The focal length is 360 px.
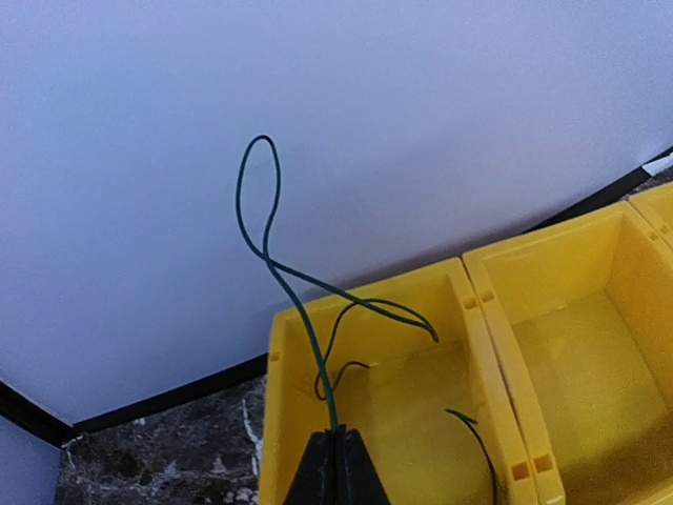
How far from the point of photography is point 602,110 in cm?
24.4

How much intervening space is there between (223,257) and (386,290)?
0.126m

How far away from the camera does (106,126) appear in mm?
185

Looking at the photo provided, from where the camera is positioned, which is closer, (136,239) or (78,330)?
(136,239)

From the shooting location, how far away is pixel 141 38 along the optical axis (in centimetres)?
16.0

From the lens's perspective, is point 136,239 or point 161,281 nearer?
point 136,239

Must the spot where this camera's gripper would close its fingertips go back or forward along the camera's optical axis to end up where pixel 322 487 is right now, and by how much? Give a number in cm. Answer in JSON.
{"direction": "back", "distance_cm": 2.7}

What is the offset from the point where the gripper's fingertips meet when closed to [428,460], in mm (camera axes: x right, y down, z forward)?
(59, 72, 98)

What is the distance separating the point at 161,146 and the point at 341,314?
15.2cm

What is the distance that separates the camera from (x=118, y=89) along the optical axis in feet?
0.569

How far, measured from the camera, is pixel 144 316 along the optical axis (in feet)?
0.913

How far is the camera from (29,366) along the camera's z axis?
0.288 metres

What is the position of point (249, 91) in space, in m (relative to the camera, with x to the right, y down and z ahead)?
(-0.046, -0.096, 0.195)

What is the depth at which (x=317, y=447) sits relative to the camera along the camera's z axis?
3.17 inches

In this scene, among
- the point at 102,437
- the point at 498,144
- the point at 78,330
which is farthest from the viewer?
the point at 102,437

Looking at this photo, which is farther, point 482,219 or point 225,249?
point 482,219

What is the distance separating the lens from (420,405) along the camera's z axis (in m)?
0.219

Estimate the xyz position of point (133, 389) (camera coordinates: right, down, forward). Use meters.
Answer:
(-0.212, 0.148, 0.336)

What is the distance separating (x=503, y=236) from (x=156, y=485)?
386 millimetres

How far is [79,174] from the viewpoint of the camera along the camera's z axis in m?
0.196

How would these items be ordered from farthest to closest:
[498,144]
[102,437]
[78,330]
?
[102,437] → [78,330] → [498,144]

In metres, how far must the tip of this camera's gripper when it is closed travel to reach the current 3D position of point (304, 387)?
0.120

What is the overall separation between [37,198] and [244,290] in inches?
7.01

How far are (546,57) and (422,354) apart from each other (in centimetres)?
24.2

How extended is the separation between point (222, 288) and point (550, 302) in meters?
0.246

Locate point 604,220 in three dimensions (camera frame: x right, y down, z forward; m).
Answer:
(0.166, -0.020, 0.172)

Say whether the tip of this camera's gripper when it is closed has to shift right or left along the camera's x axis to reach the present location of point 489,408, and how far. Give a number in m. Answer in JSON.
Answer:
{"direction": "right", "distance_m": 0.067}
